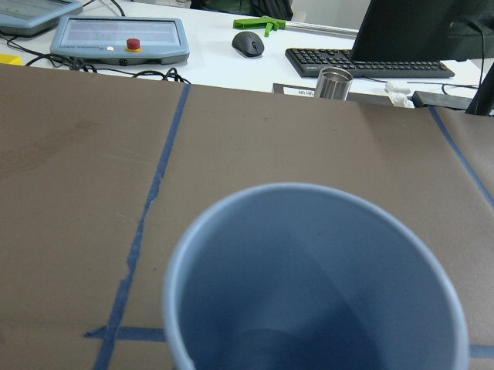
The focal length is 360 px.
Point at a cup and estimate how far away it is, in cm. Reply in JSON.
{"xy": [335, 80], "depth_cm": 59.3}
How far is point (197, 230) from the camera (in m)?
0.156
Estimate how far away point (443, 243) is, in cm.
37.1
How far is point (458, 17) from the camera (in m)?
0.603
